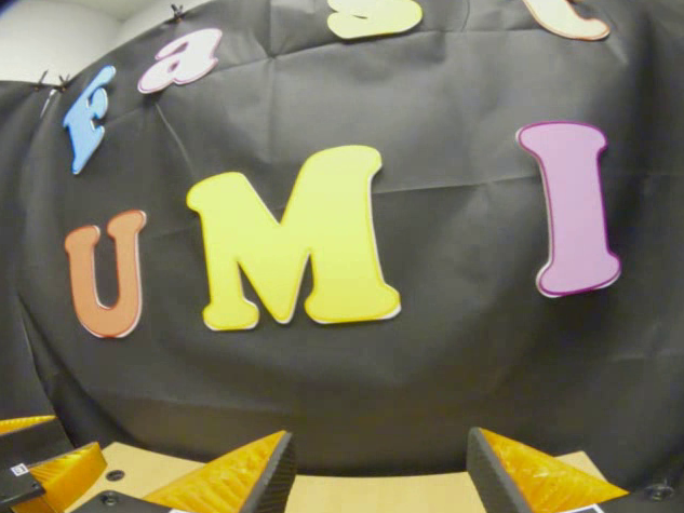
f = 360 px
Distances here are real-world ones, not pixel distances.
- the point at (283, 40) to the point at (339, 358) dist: 1.093 m
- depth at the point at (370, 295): 0.781 m
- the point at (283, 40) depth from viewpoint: 0.906 m
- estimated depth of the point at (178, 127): 0.965 m
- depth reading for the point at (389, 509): 0.576 m
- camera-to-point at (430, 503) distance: 0.573 m
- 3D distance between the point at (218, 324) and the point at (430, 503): 0.734 m
